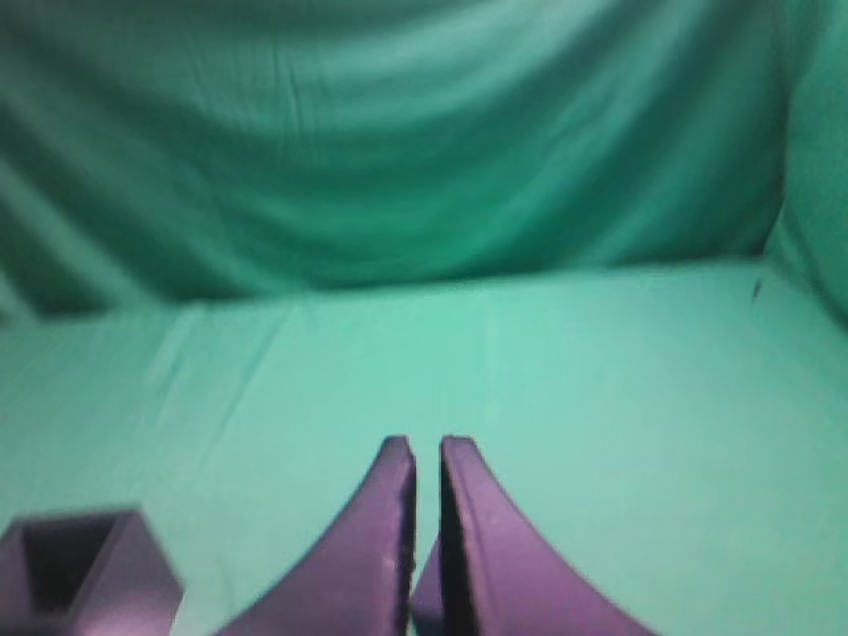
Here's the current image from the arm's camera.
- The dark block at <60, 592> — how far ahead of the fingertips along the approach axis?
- 7.6 in
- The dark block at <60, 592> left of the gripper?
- Yep
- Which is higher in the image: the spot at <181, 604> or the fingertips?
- The fingertips
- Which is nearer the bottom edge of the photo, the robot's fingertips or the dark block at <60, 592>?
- The dark block at <60, 592>
